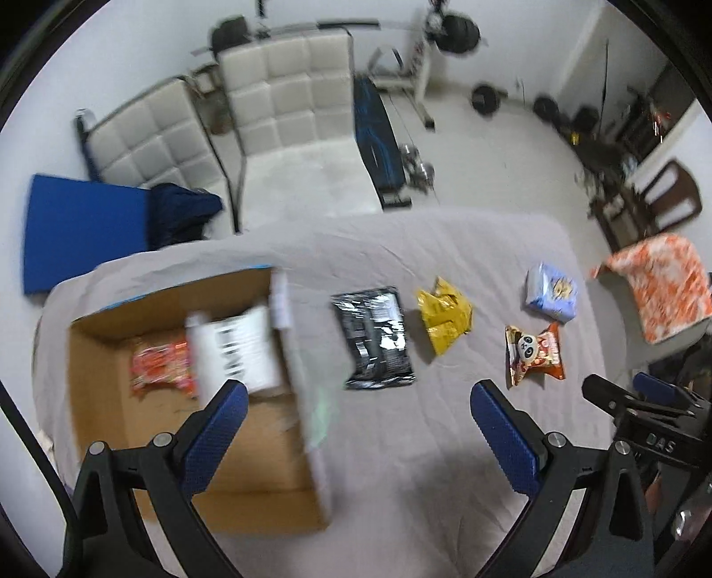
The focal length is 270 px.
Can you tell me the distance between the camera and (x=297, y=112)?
704 mm

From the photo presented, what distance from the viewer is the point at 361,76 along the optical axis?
1363 mm

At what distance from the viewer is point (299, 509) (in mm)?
231

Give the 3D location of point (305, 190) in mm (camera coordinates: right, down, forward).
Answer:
(-156, -335, 766)

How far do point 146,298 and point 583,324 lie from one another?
625 mm

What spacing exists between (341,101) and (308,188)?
0.32m

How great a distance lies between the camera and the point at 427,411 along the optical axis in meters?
0.32

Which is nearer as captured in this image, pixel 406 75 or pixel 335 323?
pixel 335 323

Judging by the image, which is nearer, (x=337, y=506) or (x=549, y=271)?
(x=337, y=506)

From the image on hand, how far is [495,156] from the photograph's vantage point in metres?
1.46

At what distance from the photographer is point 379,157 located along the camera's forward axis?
1.19m

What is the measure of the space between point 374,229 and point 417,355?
180mm

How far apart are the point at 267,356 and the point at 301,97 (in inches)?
30.99

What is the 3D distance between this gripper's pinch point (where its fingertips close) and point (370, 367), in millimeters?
197

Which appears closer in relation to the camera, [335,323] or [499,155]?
[335,323]

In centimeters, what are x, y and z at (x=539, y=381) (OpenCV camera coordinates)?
(26.8, 11.8, 32.6)

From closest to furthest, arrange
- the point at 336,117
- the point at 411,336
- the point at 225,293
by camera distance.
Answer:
the point at 225,293
the point at 411,336
the point at 336,117

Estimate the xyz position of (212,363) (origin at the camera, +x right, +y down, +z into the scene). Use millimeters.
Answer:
(-152, 65, 254)

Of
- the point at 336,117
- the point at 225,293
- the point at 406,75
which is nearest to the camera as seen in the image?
the point at 225,293

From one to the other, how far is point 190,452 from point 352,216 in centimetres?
37.0

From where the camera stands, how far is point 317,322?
1.109 feet

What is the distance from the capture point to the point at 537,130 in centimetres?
165.4

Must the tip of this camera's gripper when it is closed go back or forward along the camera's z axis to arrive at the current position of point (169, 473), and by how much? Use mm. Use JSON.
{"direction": "back", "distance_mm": 81}

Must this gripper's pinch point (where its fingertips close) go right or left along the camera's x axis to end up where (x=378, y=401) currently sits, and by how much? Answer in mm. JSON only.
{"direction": "right", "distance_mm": 26}

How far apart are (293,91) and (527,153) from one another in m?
1.75

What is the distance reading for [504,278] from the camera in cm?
36.6

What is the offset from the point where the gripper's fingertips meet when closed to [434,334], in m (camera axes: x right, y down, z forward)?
(0.089, 0.003, 0.176)
